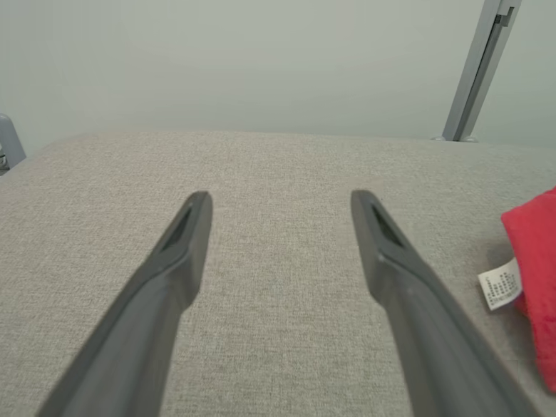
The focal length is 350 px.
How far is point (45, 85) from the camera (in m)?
0.709
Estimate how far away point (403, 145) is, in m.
0.437
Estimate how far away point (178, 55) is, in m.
0.670
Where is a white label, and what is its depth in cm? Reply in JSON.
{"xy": [501, 284], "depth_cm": 23.4}
